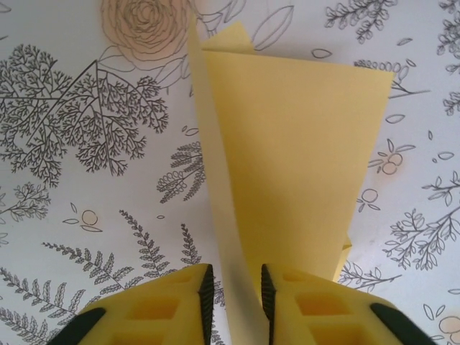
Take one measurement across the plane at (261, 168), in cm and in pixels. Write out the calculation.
True size ≈ 10.8 cm
Edges: (227, 309), (289, 58)
Apparent size = sqrt((289 - 227)^2 + (309 - 58)^2) = 259 px
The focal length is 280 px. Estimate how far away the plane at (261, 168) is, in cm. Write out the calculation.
Depth = focal length * true size / apparent size = 280 * 10.8 / 259 = 11.7 cm
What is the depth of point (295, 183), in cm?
11.1
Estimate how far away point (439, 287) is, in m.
0.112
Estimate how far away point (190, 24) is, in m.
0.108
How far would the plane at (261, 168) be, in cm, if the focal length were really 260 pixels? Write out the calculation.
Depth = focal length * true size / apparent size = 260 * 10.8 / 259 = 10.8 cm
